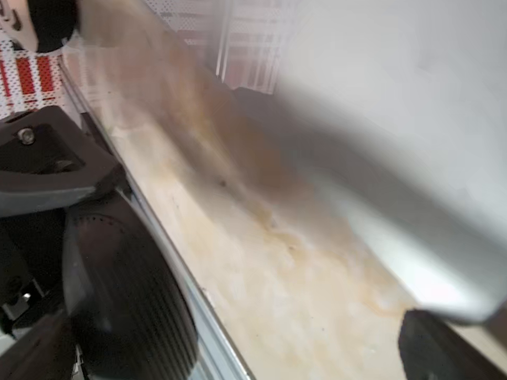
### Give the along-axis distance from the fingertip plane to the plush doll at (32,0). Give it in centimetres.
The plush doll at (32,0): 36.8 cm.

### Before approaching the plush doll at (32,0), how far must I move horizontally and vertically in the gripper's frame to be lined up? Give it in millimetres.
Move 237 mm to the left and 41 mm up.

